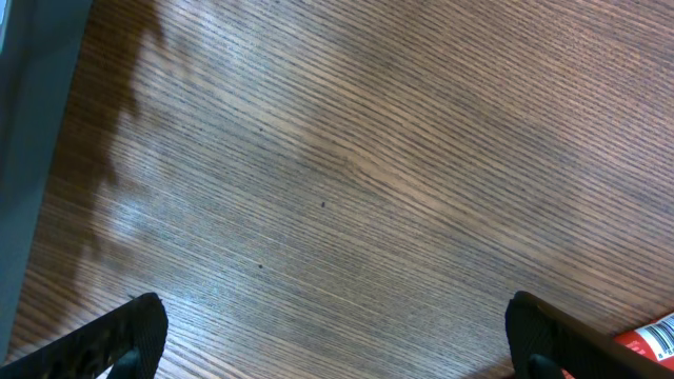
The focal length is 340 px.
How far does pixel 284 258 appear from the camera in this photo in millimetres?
171

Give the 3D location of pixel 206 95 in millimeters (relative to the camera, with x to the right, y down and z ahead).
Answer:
(-61, -44, 158)

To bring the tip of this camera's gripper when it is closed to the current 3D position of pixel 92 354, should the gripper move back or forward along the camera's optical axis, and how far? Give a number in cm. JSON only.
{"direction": "back", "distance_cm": 2.8}

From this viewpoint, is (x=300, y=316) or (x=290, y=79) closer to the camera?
(x=290, y=79)

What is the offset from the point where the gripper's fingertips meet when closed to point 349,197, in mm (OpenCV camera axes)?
(6, -30, 67)

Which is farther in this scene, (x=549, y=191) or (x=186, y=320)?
(x=186, y=320)

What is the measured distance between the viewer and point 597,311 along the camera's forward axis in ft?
0.536

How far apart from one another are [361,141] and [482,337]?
115 millimetres

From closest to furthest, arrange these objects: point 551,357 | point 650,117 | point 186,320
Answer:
point 551,357 < point 650,117 < point 186,320

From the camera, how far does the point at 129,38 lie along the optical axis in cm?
15.6

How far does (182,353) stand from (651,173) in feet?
0.812

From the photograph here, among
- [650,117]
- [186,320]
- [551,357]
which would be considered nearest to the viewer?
[551,357]

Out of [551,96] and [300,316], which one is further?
[300,316]

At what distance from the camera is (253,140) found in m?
0.160

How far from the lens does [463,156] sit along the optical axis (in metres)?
0.154

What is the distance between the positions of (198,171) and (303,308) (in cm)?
8.7

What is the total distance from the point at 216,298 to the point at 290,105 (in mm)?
106

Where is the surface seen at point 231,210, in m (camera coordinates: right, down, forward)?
(-0.053, 0.010, 0.168)

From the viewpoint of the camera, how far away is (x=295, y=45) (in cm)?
15.1

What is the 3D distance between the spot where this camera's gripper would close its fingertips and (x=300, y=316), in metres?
0.089

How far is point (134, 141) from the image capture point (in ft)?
0.542

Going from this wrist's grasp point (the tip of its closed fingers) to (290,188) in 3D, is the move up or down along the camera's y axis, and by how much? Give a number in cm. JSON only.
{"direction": "up", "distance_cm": 3.4}

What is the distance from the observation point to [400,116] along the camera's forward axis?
153mm

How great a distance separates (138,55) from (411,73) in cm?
12.5

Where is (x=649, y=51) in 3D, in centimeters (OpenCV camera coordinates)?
(12.9, -5.8, 14.0)

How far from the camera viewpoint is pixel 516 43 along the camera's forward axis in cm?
14.4

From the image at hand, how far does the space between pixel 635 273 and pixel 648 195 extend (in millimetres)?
37
